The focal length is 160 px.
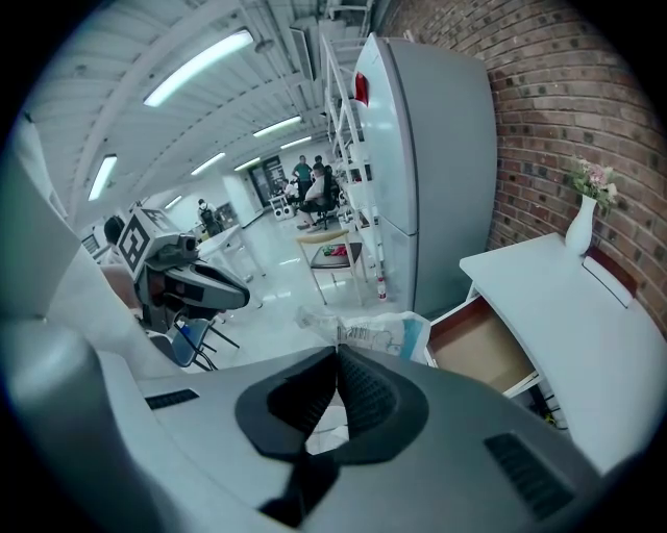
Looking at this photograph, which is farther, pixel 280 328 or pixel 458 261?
pixel 280 328

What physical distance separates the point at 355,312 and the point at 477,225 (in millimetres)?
1128

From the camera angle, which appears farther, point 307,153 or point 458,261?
point 307,153

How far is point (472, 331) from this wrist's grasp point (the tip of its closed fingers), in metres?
0.65

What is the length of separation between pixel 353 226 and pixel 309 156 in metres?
3.57

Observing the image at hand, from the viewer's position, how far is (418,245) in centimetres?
75.5

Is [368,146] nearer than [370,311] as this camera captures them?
Yes

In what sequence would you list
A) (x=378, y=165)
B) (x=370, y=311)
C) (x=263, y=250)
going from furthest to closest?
(x=263, y=250) > (x=370, y=311) > (x=378, y=165)

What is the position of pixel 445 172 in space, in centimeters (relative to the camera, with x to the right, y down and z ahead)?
(50.0, -42.5, 56.0)

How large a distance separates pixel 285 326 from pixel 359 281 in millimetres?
891

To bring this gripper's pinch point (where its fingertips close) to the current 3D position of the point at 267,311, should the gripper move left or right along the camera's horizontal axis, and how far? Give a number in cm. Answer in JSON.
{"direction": "left", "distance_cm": 75.5}

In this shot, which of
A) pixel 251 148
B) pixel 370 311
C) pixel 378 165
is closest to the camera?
pixel 378 165

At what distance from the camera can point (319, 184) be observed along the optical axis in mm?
2912

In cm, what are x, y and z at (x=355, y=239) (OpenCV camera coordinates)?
(35.6, -44.1, 257.9)

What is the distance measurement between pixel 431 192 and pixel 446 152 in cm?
19.4

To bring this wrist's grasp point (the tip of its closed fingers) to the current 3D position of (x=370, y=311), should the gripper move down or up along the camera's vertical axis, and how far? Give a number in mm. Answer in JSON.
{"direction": "down", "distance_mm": 346}

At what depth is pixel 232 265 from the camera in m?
1.43

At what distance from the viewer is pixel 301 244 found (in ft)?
3.81

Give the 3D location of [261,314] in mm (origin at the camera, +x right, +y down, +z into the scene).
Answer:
(-831, 551, 1643)

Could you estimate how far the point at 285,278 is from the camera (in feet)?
7.06

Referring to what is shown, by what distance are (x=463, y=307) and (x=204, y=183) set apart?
23.225 feet

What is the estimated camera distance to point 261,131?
3.34m

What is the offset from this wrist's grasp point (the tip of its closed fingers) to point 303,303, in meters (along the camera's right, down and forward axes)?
(-0.322, 0.345, 1.530)

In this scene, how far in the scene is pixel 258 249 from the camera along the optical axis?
3.50 metres

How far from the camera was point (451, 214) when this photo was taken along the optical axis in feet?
2.22

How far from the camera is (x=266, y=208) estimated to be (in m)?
5.18

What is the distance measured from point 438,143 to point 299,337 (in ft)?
5.19
